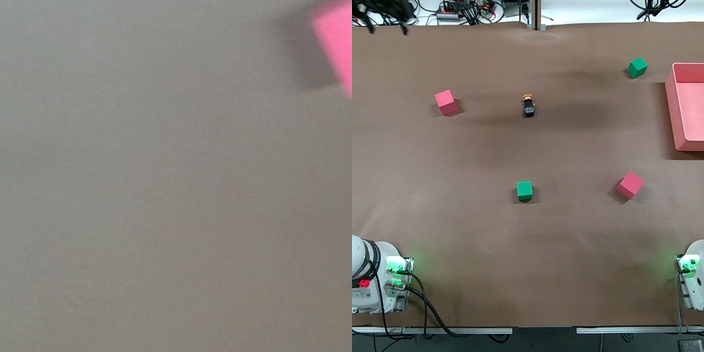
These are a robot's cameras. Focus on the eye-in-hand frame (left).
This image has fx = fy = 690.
Is the camera more than 34 cm away from pixel (x=50, y=183)? (yes/no)
=> yes
Say how far pixel (x=14, y=227) is from pixel (x=147, y=335). Measure in centimeters.
=> 14.5 cm
How far would I have to move to get from pixel (x=50, y=183) to pixel (x=271, y=232) in a straight line? Measure in centimeters.
=> 18.2 cm
How far are pixel (x=97, y=278) and pixel (x=289, y=349) from each other? Measure in centimeters.
=> 17.4 cm
